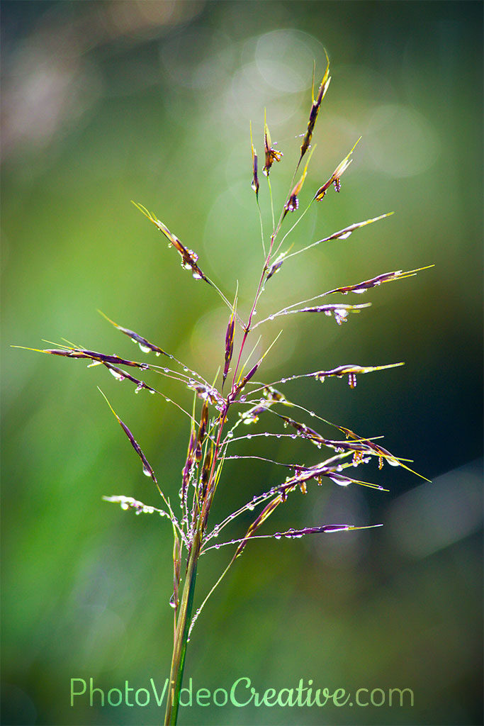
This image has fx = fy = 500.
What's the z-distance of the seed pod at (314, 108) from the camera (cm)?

~6.6 cm

